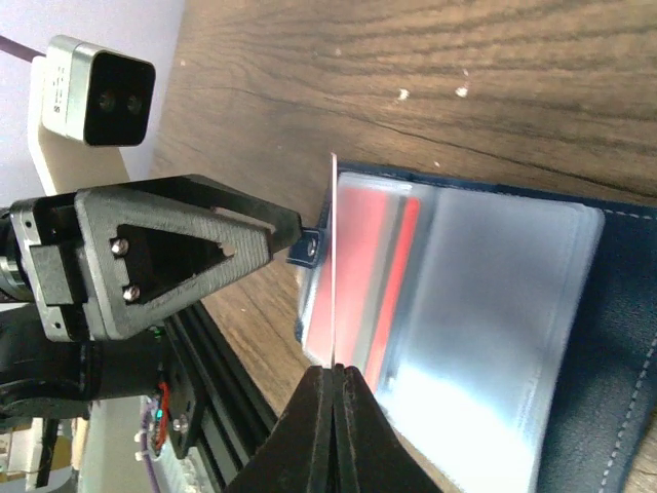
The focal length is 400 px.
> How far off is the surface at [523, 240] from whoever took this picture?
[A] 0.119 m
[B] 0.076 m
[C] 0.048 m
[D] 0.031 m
A
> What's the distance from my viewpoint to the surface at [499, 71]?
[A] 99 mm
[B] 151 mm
B
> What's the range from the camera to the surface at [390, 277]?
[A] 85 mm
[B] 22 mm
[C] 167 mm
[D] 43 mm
C
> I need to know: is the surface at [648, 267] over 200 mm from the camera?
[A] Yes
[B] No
B
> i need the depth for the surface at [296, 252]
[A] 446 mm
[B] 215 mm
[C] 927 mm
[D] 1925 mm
B
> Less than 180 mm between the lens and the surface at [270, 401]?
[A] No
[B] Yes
A
